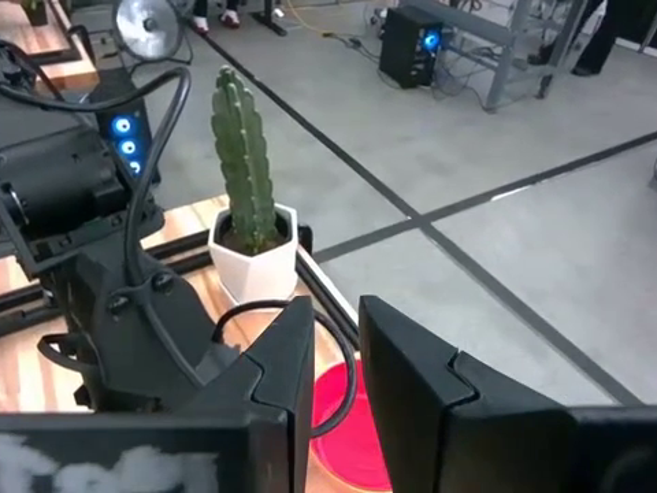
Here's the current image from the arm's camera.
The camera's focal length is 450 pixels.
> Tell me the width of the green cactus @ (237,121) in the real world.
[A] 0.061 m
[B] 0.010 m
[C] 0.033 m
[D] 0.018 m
[A]
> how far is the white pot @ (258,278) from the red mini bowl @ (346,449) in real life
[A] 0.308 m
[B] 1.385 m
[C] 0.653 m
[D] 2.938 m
[A]
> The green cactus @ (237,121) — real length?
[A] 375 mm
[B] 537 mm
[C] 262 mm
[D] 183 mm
[C]
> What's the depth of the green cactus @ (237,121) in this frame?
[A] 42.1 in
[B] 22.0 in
[B]
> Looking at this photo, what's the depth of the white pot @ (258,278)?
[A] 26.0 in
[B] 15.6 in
[A]
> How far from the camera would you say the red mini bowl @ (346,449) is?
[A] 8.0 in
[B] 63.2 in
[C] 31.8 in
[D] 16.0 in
[D]
